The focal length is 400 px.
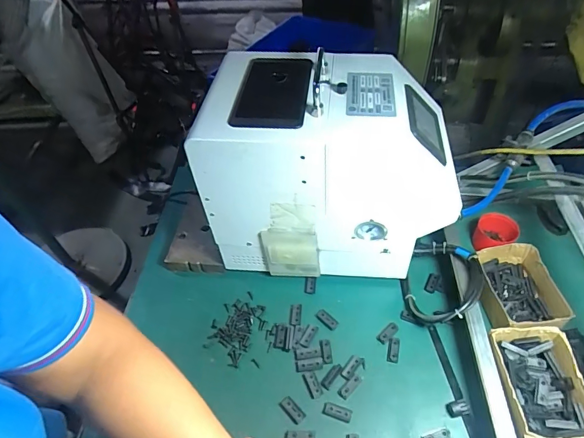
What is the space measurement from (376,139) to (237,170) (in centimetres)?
17.4

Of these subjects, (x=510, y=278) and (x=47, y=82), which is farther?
(x=47, y=82)

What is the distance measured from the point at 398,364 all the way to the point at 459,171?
375 mm

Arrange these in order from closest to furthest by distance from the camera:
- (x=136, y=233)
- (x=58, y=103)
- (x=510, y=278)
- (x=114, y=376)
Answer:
(x=114, y=376), (x=510, y=278), (x=136, y=233), (x=58, y=103)

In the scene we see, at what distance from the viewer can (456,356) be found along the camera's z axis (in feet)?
1.80

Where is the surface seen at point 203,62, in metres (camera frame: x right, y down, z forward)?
(-0.528, -0.941, 2.423)

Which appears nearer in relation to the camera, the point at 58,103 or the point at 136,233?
the point at 136,233

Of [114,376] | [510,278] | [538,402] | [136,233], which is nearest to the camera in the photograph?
[114,376]

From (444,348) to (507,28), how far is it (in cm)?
73.1

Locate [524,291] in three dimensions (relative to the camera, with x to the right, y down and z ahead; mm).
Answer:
(367, 114, 603)

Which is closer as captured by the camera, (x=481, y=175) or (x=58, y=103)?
(x=481, y=175)

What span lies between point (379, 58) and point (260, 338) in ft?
1.47

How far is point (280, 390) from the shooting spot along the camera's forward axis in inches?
21.59

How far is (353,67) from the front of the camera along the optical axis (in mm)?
553

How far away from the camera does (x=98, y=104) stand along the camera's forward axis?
214.7 centimetres

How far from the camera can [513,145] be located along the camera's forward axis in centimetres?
63.5

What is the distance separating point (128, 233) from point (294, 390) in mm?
1764

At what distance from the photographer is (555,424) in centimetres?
46.3

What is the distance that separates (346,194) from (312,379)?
26.1 centimetres

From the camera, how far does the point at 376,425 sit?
0.51m

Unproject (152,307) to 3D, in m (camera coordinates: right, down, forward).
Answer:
(-0.224, 0.142, 0.657)

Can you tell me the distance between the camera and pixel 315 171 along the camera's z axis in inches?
19.27

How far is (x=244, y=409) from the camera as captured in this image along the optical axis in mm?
537
